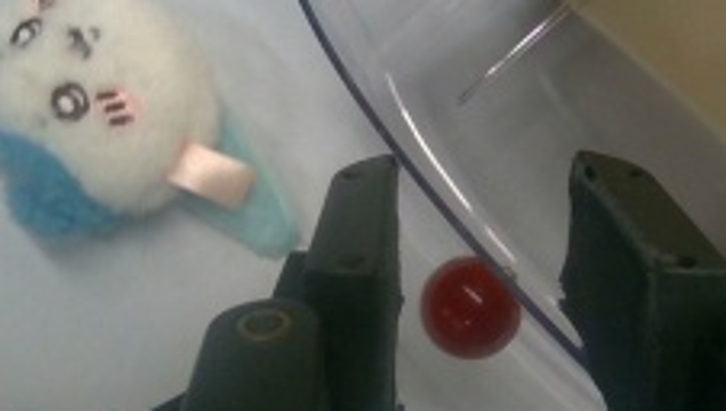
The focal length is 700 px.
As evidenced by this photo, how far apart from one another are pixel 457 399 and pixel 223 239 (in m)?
0.07

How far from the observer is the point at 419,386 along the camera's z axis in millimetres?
160

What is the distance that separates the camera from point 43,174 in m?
0.15

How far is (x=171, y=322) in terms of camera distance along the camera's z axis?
0.17 m

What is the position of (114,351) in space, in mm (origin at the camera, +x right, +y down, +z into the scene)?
(-58, 34, 170)

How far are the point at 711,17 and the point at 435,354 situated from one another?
102 millimetres

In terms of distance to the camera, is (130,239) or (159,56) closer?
(159,56)

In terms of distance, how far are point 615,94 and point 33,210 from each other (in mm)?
139

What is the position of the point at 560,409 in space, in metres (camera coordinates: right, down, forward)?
(0.045, 0.046, 0.156)

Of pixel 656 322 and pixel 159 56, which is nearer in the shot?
pixel 656 322

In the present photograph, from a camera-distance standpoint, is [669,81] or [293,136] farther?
[293,136]

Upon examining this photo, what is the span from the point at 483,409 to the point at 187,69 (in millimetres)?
101

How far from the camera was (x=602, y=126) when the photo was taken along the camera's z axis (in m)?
0.17

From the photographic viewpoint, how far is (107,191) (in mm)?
154

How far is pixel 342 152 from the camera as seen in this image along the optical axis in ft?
0.58

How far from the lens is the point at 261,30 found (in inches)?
7.39

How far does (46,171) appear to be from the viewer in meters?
0.15

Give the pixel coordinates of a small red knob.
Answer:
[473,306]
